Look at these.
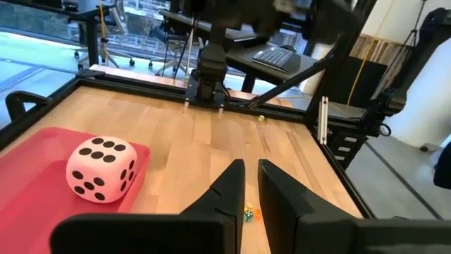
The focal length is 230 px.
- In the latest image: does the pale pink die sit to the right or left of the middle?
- left
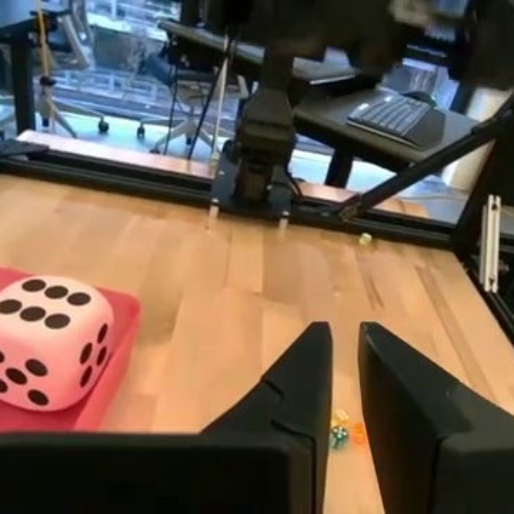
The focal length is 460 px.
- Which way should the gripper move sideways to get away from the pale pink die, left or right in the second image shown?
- right
